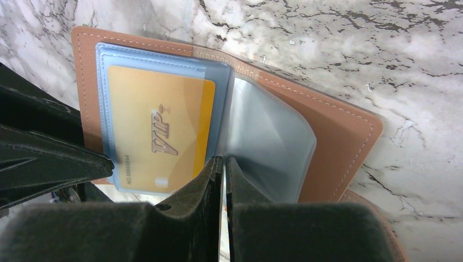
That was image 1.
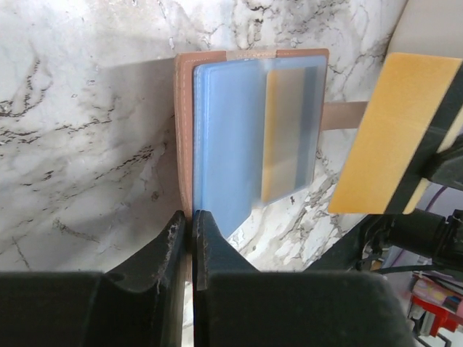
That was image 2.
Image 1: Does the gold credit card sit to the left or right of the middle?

Left.

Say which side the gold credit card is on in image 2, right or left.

Right.

